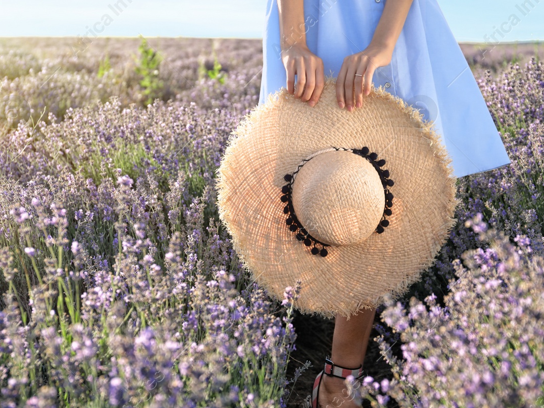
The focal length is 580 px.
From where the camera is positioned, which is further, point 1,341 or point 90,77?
point 90,77

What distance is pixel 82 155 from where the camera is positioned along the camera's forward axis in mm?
3934

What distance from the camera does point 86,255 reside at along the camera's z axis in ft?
7.70

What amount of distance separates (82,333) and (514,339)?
1.19 metres

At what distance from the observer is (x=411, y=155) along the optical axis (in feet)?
6.88

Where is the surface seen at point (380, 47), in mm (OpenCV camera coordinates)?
(384, -551, 2034)

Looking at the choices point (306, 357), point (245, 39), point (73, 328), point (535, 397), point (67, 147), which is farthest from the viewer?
point (245, 39)

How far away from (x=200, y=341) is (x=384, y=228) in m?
0.80

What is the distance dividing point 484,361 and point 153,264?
121cm

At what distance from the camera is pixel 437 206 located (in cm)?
212

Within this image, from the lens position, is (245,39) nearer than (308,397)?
No

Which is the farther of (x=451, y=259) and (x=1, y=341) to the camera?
(x=451, y=259)

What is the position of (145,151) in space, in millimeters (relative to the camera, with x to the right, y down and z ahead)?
(-808, -334, 3820)

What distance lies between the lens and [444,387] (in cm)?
155

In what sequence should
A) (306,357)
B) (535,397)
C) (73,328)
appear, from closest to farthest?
1. (535,397)
2. (73,328)
3. (306,357)

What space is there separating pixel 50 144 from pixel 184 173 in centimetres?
124

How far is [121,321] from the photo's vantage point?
5.27ft

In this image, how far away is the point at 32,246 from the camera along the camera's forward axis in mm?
2853

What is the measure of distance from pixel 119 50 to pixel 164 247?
14.4 m

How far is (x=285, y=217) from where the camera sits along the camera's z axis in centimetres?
213

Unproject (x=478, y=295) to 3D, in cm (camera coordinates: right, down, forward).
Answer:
(74, 33, 203)

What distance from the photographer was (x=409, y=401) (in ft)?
5.40

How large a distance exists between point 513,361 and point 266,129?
1.16m
